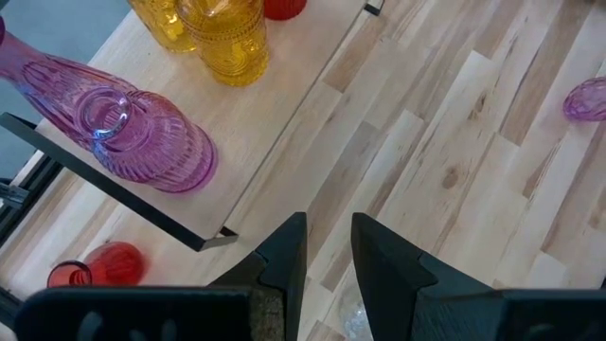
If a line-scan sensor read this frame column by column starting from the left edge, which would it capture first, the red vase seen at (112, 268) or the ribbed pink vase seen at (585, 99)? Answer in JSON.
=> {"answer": "the red vase"}
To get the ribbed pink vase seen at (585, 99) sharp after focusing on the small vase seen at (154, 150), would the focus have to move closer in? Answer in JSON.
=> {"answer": "no"}
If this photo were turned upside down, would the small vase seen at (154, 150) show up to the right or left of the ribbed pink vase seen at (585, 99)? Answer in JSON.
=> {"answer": "right"}
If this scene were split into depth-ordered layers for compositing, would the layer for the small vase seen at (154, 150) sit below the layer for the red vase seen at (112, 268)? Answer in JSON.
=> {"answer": "no"}
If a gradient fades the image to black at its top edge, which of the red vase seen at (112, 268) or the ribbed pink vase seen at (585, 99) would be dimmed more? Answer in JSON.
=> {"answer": "the ribbed pink vase"}
